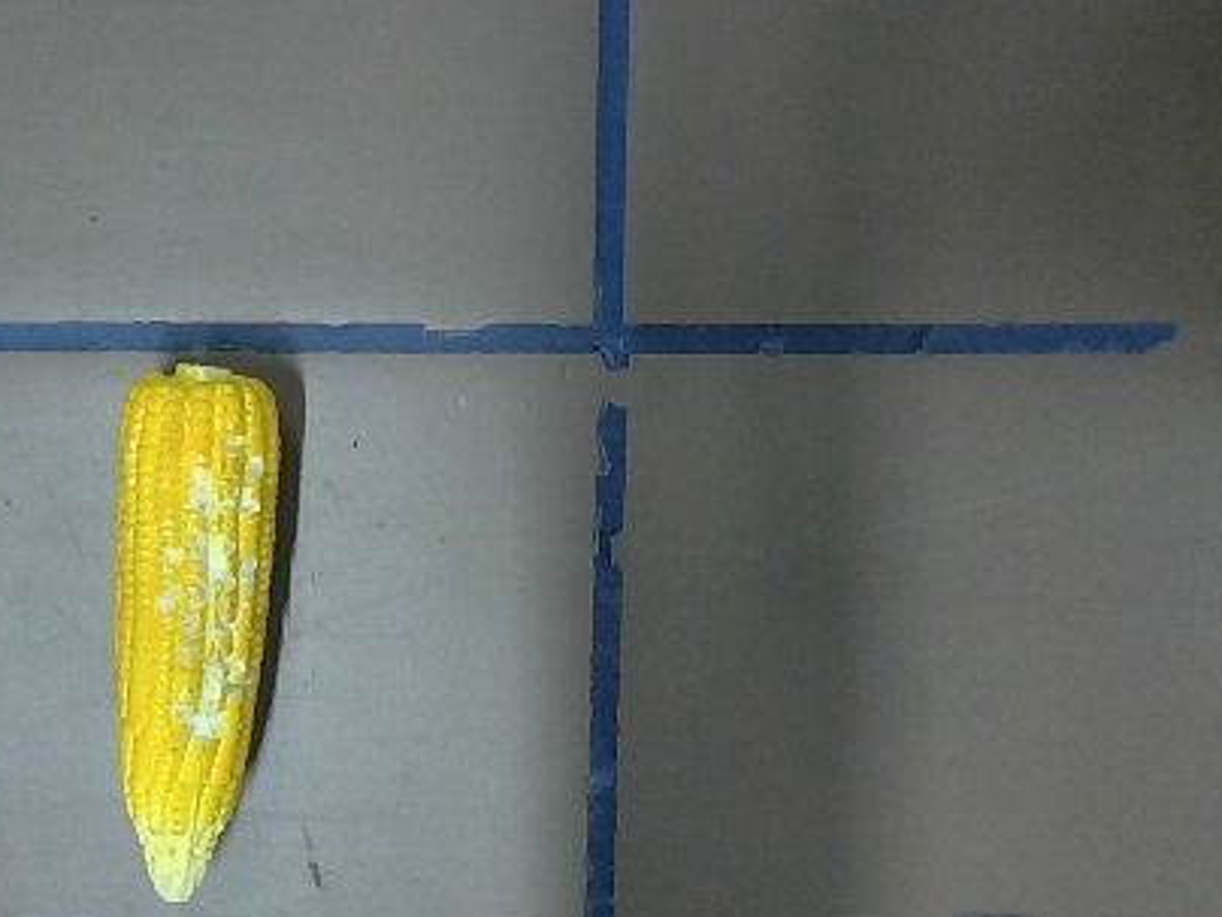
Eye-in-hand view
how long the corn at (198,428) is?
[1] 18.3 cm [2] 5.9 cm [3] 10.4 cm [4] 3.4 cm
1
